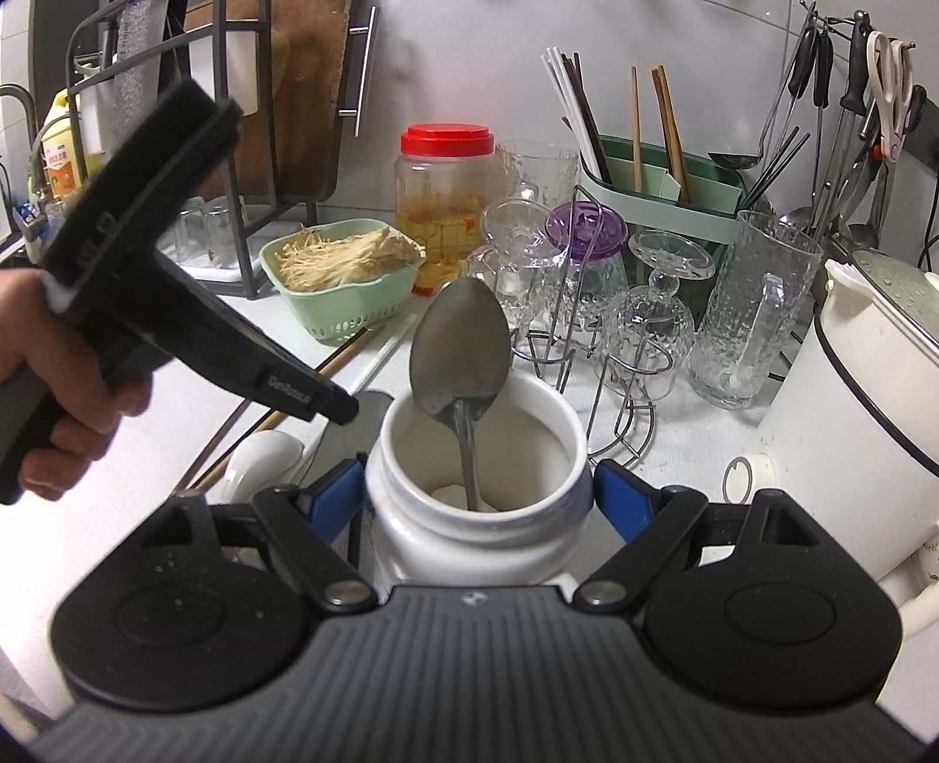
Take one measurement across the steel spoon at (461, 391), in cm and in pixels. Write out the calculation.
True size ≈ 2.6 cm
Edge pixels: (410, 381), (495, 399)
Apparent size = √((495 − 410)² + (399 − 381)²) = 87 px
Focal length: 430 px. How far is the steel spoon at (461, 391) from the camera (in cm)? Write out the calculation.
Distance = focal length × true size ÷ apparent size = 430 × 2.6 ÷ 87 = 12.9 cm
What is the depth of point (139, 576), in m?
0.046
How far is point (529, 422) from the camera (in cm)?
14.5
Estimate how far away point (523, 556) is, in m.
0.104
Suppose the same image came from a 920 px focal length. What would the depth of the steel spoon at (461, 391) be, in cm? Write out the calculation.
Distance = focal length × true size ÷ apparent size = 920 × 2.6 ÷ 87 = 27.5 cm
